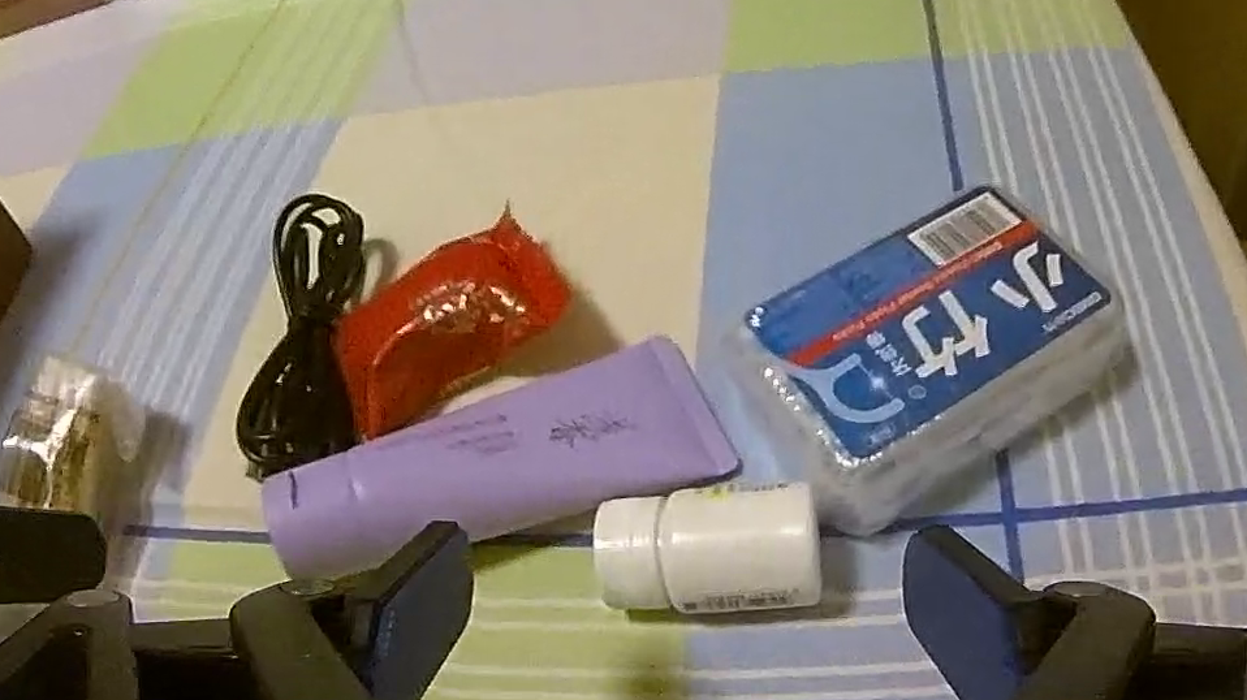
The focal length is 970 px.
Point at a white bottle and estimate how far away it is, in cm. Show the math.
Position in the image: (691, 549)
Opposite edges: (595, 556), (817, 543)
Apparent size = √((817 - 595)² + (556 - 543)²) = 222 px
Physical size ≈ 4.8 cm
Depth = focal length · physical size / apparent size = 970 · 4.8 / 222 = 21.0 cm
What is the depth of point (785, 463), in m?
0.237
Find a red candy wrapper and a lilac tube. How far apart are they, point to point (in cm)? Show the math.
Red candy wrapper: at (461, 309), depth ≈ 24.8 cm
Lilac tube: at (626, 420), depth ≈ 23.6 cm
Offset in the image plane ≈ 5.2 cm
Depth offset = 24.8 - 23.6 = 1.2 cm
Total distance = √(offset in the image plane² + depth offset²) = √(5.2² + 1.2²) = 5.3 cm
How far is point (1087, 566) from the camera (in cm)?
20.6
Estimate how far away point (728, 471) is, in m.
0.236
